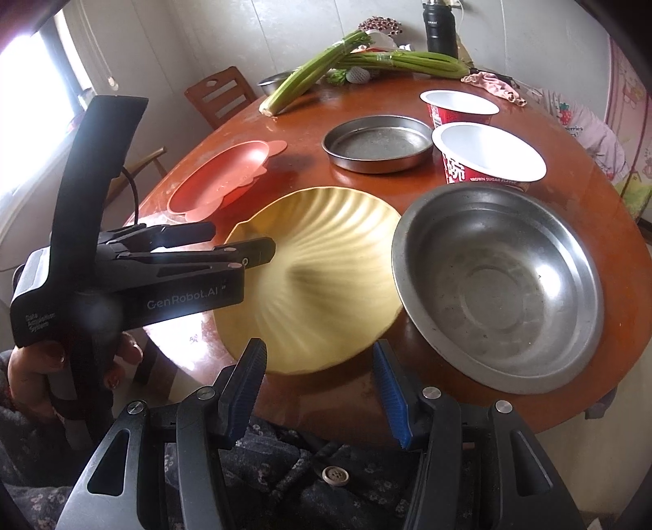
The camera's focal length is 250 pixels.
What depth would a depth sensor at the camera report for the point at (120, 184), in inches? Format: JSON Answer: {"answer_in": 29.0}
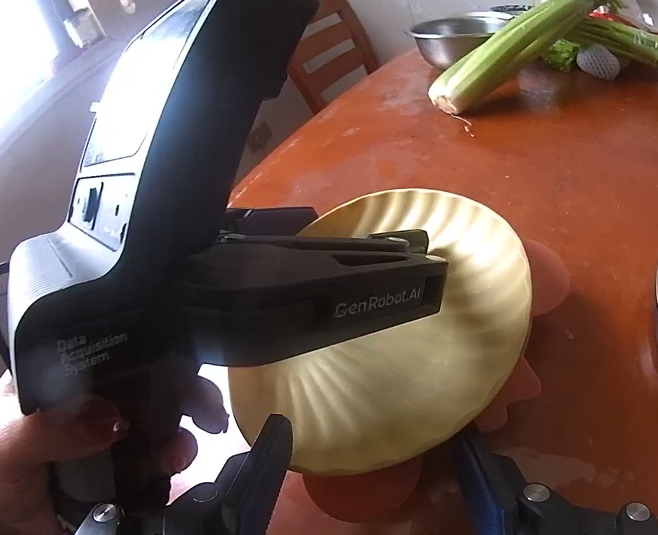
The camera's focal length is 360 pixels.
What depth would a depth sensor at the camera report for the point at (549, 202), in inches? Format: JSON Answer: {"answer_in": 8.3}
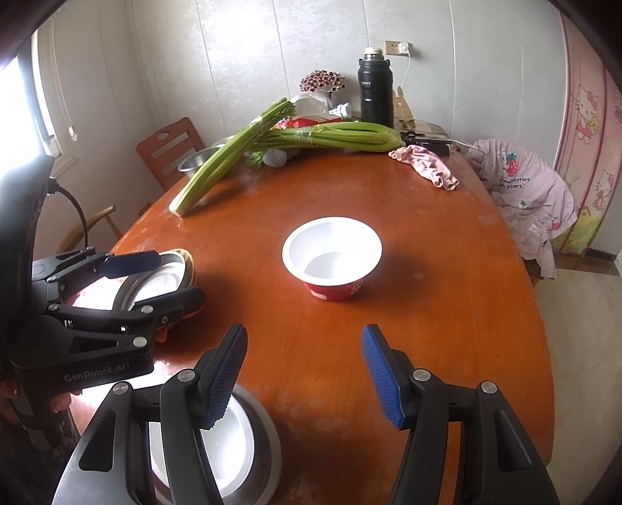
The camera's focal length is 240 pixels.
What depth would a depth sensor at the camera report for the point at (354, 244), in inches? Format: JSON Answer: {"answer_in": 11.7}
